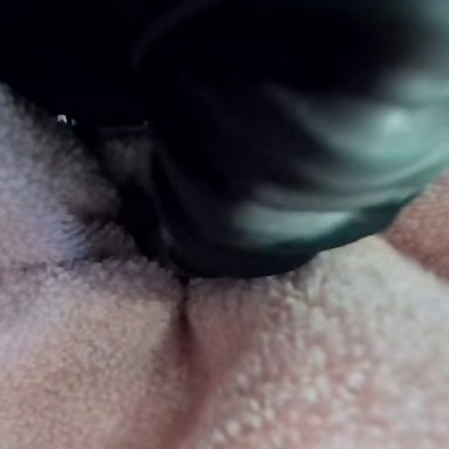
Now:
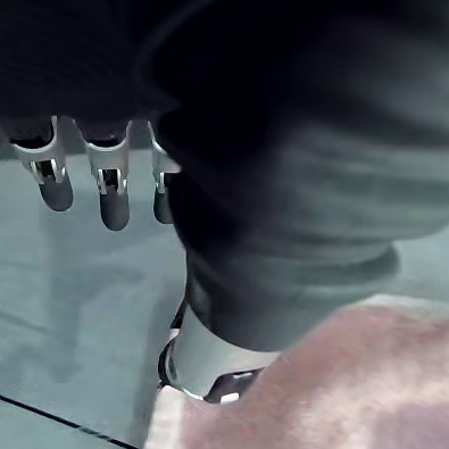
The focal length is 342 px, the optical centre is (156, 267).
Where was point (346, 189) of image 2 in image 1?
moved
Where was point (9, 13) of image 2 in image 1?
moved
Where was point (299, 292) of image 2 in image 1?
moved
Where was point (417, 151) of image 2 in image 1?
moved
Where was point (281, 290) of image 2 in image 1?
moved
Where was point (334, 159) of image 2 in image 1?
moved
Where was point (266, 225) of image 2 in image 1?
moved
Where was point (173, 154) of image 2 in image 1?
on the gripper
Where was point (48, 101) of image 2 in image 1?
on the gripper
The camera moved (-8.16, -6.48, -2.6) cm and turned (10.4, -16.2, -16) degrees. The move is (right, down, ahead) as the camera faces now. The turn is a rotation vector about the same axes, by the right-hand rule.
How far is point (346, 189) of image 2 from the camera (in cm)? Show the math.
In image 1: it moved, so can't triangulate
Depth by eye ≈ 5.7 cm
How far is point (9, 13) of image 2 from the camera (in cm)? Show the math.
In image 1: it moved, so can't triangulate
Depth by eye ≈ 6.6 cm
